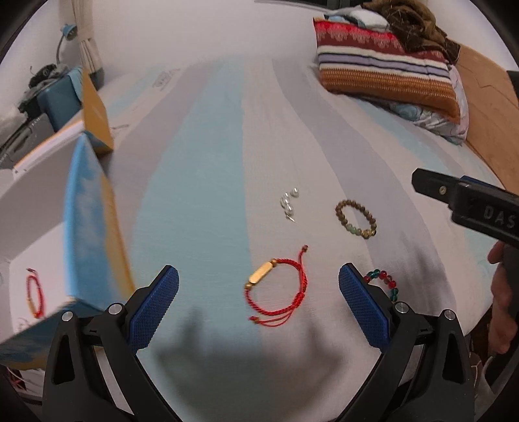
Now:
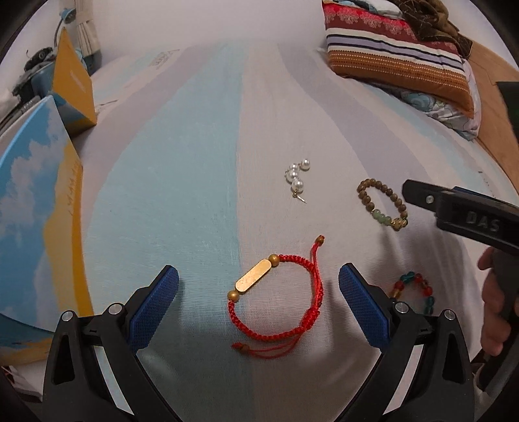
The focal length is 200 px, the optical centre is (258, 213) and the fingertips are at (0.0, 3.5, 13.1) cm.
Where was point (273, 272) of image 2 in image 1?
[274, 270]
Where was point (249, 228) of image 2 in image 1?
[256, 241]
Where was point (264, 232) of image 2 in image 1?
[266, 243]
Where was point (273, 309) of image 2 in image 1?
[275, 295]
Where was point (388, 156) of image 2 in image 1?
[366, 177]
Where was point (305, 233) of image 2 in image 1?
[294, 243]
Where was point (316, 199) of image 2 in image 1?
[303, 219]
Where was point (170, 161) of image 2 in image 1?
[191, 190]
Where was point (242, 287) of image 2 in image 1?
[253, 280]
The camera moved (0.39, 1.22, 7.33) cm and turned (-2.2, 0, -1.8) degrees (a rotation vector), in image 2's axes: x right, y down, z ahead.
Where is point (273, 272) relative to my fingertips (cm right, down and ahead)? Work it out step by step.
Match in image 1: (274, 270)
Lens distortion: too large to triangulate
Depth ≈ 13.7 cm
Right of the camera ≈ 1.1 cm
Down from the camera ≈ 4.2 cm
From the fingertips = (right, down, depth) - fingertips = (1.1, 4.2, 13.7) - (0.0, 3.5, 13.1) = (1.1, 0.7, 0.6) cm
If I closed now, would that point be between the fingertips? yes
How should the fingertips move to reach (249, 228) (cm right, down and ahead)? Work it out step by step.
Match in image 1: (256, 241)
Lens distortion: small
Without the rotation = (256, 241) rotated by (2.2, 0, 1.8) degrees = (255, 233)
Shift in x = 255 - 249 = 6 px, too small to triangulate
Depth ≈ 15.6 cm
Right of the camera = (x - centre x) * depth / focal length = (249 - 258) * 15.6 / 200 = -0.7 cm
Down from the camera = (y - centre y) * depth / focal length = (228 - 213) * 15.6 / 200 = 1.2 cm
From the fingertips = (right, down, depth) - fingertips = (-0.7, 1.2, 15.6) - (0.0, 3.5, 13.1) = (-0.7, -2.3, 2.5) cm
If I closed now, would that point be between the fingertips? no
